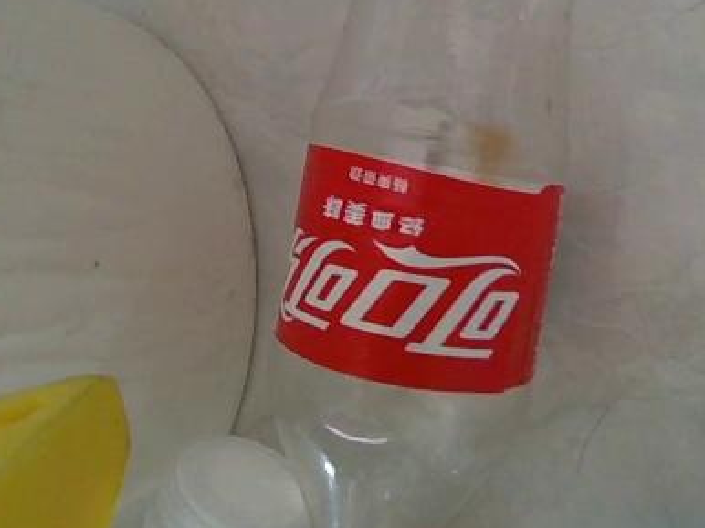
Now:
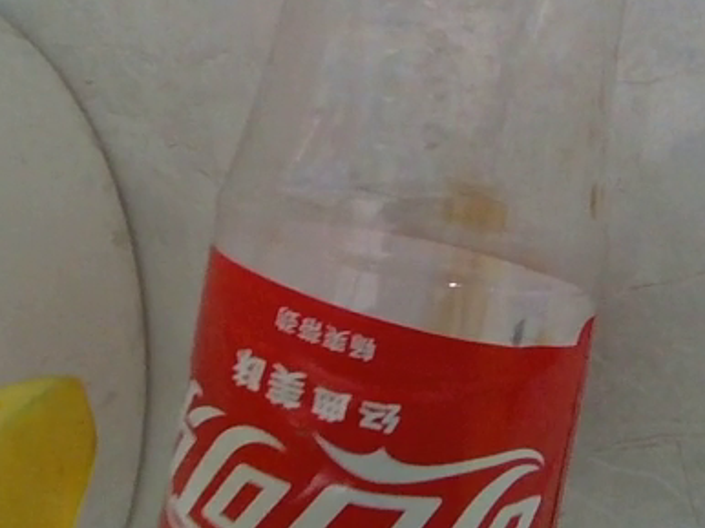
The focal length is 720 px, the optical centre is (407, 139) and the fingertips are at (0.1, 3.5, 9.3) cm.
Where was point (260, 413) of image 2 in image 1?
[340, 231]
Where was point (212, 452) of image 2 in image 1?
[310, 262]
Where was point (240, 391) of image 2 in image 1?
[327, 221]
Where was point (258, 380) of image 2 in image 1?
[338, 212]
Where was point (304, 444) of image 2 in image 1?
[366, 246]
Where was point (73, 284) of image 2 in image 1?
[207, 210]
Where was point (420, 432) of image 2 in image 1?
[436, 236]
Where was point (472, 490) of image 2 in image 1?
[469, 276]
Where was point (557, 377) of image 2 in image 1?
[528, 214]
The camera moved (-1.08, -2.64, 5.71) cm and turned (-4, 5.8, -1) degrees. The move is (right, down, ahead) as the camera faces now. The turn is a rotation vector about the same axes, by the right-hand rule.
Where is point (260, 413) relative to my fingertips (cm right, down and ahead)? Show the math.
Match in image 1: (340, 231)
Lens distortion: small
Corrected for the turn = (340, 231) rotated by (4, -5.8, 1) degrees = (265, 179)
Parallax in y = 179 − 413 = -234 px
Pixels from centre = 179 − 139 = 40 px
Depth = (focal length × move down − pixels from centre × move ahead) ÷ parallax = (720 × (-2.64) − 40 × 5.71) ÷ (-234) = (-1900.8 − 228.4) ÷ (-234) = -2129.2 ÷ (-234) = 9.1 cm
Right of the camera = (x − centre x) × depth ÷ focal length = (260 − 407) × 9.1 ÷ 720 = -1.9 cm
Down from the camera = (y − centre y) × depth ÷ focal length = (413 − 139) × 9.1 ÷ 720 = 3.5 cm
From the fingertips = (right, down, depth) − fingertips = (-1.9, 3.5, 9.1) − (0.1, 3.5, 9.3) = (-2.0, 0.0, -0.2) cm
Between the fingers? maybe
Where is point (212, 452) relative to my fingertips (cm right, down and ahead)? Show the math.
Match in image 1: (310, 262)
Lens distortion: small
Corrected for the turn = (310, 262) rotated by (4, -5.8, 1) degrees = (234, 210)
Parallax in y = 210 − 452 = -242 px
Pixels from centre = 210 − 139 = 71 px
Depth = (focal length × move down − pixels from centre × move ahead) ÷ parallax = (720 × (-2.64) − 71 × 5.71) ÷ (-242) = (-1900.8 − 405.41) ÷ (-242) = -2306.21 ÷ (-242) = 9.5 cm
Right of the camera = (x − centre x) × depth ÷ focal length = (212 − 407) × 9.5 ÷ 720 = -2.6 cm
Down from the camera = (y − centre y) × depth ÷ focal length = (452 − 139) × 9.5 ÷ 720 = 4.1 cm
From the fingertips = (right, down, depth) − fingertips = (-2.6, 4.1, 9.5) − (0.1, 3.5, 9.3) = (-2.7, 0.6, 0.2) cm
Between the fingers? maybe
